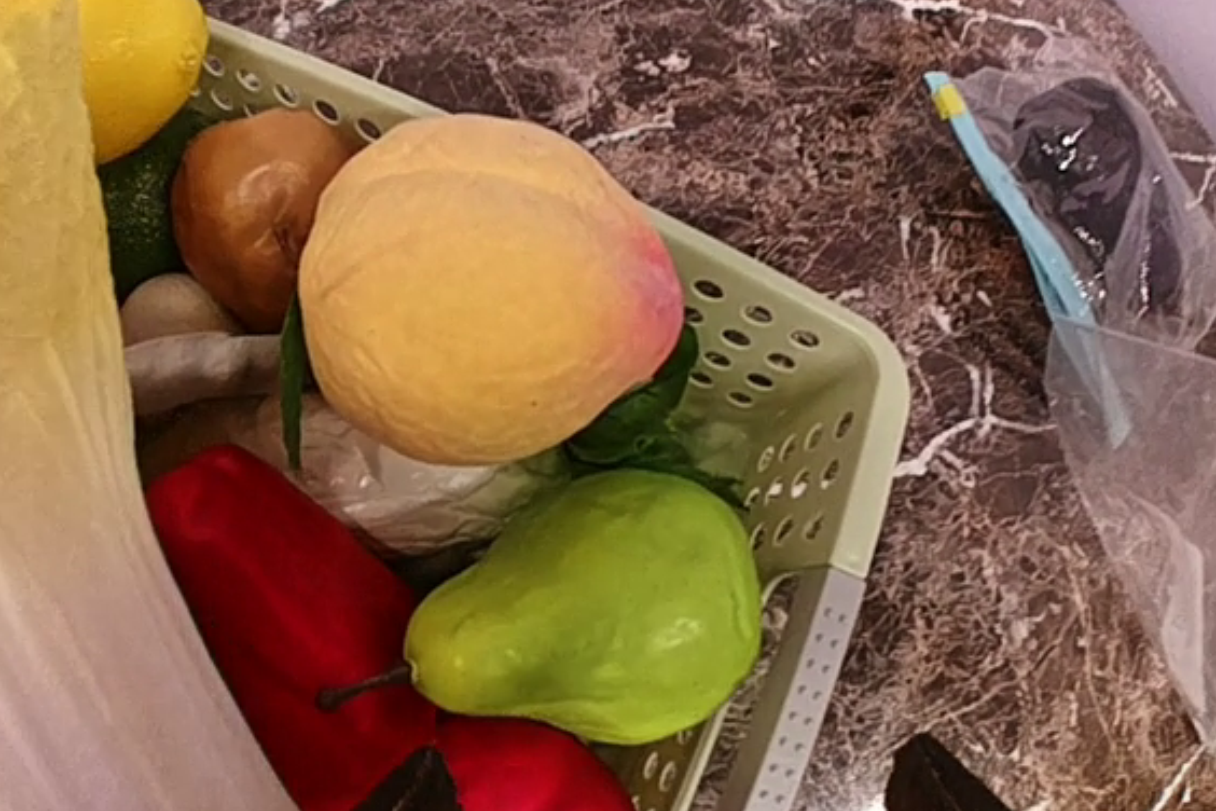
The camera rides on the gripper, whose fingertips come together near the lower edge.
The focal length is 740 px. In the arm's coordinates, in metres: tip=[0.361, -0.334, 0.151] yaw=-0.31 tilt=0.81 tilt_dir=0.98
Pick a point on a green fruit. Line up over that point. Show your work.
Green fruit: pixel (602, 622)
Where the gripper would land: (595, 734)
Offset right in the picture ≈ -0.001 m
Offset up in the picture ≈ 0.025 m
Picture right, in the arm's axes = (cos(yaw), sin(yaw)) = (cos(-0.31), sin(-0.31)) = (0.952, -0.305)
Picture up, in the arm's axes = (-sin(yaw), cos(yaw)) = (0.305, 0.952)
Move = offset right * picture right + offset up * picture up = -0.001 * (0.952, -0.305) + 0.025 * (0.305, 0.952) = (0.007, 0.024) m
Target = tip + move = (0.361, -0.334) + (0.007, 0.024) = (0.368, -0.310) m
Length of the move = sqrt(0.007^2 + 0.024^2) = 0.025 m
Lined up before the move (within 0.02 m)? 0.025 >= 0.02, so no
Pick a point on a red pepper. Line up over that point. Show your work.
Red pepper: pixel (300, 613)
Where the gripper would land: (595, 734)
Offset right in the picture ≈ -0.061 m
Offset up in the picture ≈ 0.023 m
Picture right, in the arm's axes = (cos(yaw), sin(yaw)) = (cos(-0.31), sin(-0.31)) = (0.952, -0.305)
Picture up, in the arm's axes = (-sin(yaw), cos(yaw)) = (0.305, 0.952)
Move = offset right * picture right + offset up * picture up = -0.061 * (0.952, -0.305) + 0.023 * (0.305, 0.952) = (-0.051, 0.041) m
Target = tip + move = (0.361, -0.334) + (-0.051, 0.041) = (0.310, -0.293) m
Length of the move = sqrt((-0.051)^2 + 0.041^2) = 0.065 m
Lined up before the move (within 0.02 m)? 0.065 >= 0.02, so no
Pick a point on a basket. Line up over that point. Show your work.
Basket: pixel (794, 374)
Where the gripper would land: (595, 734)
Offset right in the picture ≈ 0.062 m
Offset up in the picture ≈ 0.097 m
Picture right, in the arm's axes = (cos(yaw), sin(yaw)) = (cos(-0.31), sin(-0.31)) = (0.952, -0.305)
Picture up, in the arm's axes = (-sin(yaw), cos(yaw)) = (0.305, 0.952)
Move = offset right * picture right + offset up * picture up = 0.062 * (0.952, -0.305) + 0.097 * (0.305, 0.952) = (0.089, 0.073) m
Target = tip + move = (0.361, -0.334) + (0.089, 0.073) = (0.450, -0.261) m
Length of the move = sqrt(0.089^2 + 0.073^2) = 0.115 m
Lined up before the move (within 0.02 m)? 0.115 >= 0.02, so no
